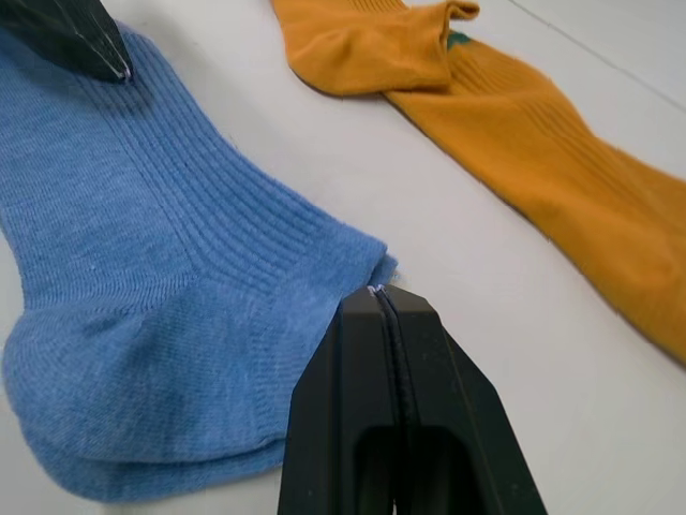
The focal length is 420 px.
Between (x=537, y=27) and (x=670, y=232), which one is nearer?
(x=670, y=232)

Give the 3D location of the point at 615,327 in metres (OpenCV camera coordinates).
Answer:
(0.092, 0.025, 0.140)

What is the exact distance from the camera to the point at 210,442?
0.346 ft

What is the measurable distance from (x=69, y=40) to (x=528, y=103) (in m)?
0.194

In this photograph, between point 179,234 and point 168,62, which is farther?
point 168,62

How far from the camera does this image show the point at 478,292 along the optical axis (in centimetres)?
14.3

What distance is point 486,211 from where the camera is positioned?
0.164m

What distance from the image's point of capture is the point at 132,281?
0.129 metres

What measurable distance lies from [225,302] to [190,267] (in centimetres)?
1.8

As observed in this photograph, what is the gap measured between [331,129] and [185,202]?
69 millimetres

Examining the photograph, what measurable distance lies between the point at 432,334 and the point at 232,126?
14.1 cm

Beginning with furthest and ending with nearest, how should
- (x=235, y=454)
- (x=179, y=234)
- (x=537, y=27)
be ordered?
(x=537, y=27) → (x=179, y=234) → (x=235, y=454)

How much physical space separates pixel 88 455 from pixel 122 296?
0.044 meters

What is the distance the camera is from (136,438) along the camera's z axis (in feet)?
0.325

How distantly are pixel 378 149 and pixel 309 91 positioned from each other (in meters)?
0.046

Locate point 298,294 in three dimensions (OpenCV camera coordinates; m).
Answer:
(-0.014, 0.012, 0.131)

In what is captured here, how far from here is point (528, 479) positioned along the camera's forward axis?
0.054 metres

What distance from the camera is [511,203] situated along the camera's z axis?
0.165 metres

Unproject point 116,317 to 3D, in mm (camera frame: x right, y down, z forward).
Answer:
(-63, 17, 115)

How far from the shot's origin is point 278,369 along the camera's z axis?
0.382ft

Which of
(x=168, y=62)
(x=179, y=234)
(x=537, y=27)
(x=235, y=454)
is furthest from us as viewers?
(x=537, y=27)

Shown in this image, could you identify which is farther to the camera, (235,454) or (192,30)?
(192,30)

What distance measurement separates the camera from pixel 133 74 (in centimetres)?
18.1
